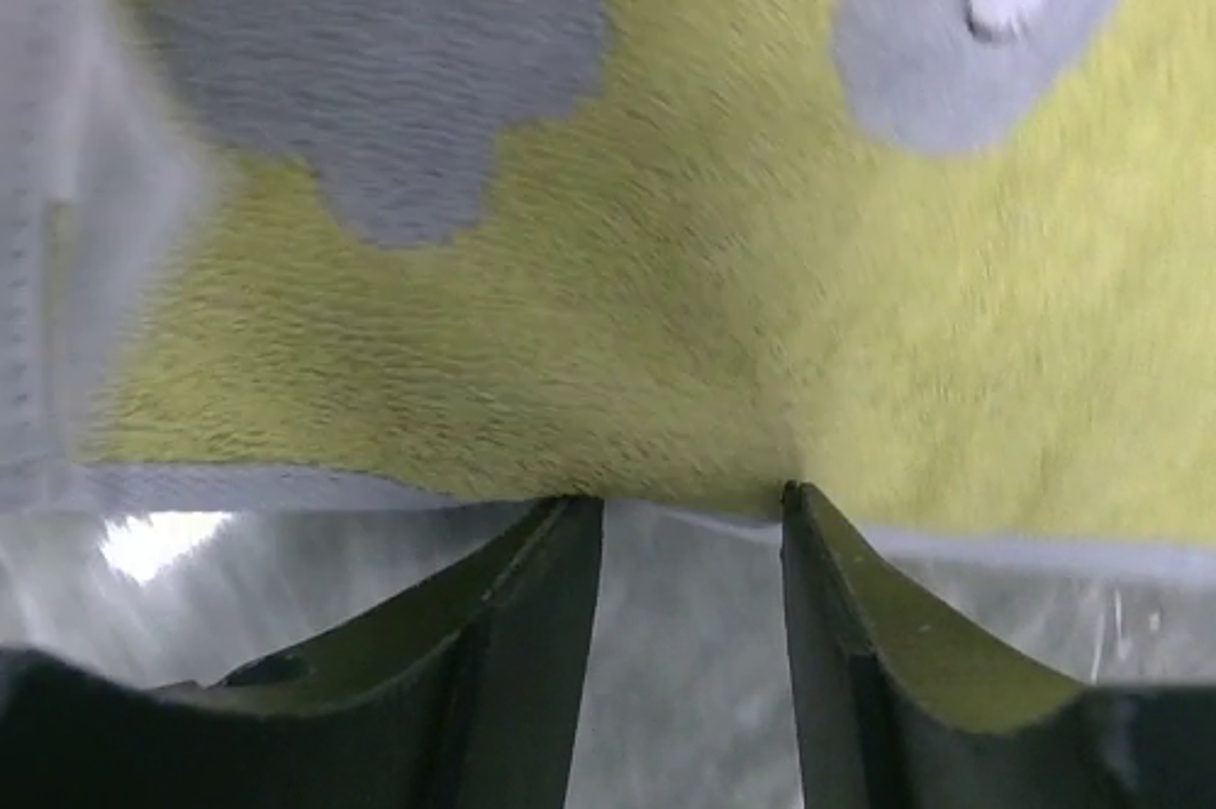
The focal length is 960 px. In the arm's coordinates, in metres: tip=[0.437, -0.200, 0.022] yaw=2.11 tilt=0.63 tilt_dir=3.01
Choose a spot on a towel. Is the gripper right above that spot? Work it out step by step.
Towel: at (927, 157)
Where the gripper would land: (675, 487)
Offset right in the picture ≈ 0.041 m
Offset up in the picture ≈ 0.050 m
Picture right, in the arm's axes = (cos(yaw), sin(yaw)) = (cos(2.11), sin(2.11)) = (-0.513, 0.858)
Picture up, in the arm's axes = (-sin(yaw), cos(yaw)) = (-0.858, -0.513)
Move = offset right × picture right + offset up × picture up = 0.041 × (-0.513, 0.858) + 0.050 × (-0.858, -0.513) = (-0.064, 0.010) m
Target = tip + move = (0.437, -0.200) + (-0.064, 0.010) = (0.373, -0.190) m
Length of the move = √((-0.064)² + 0.010²) = 0.065 m
Lined up (within 0.02 m)? 0.065 ≥ 0.02, so no
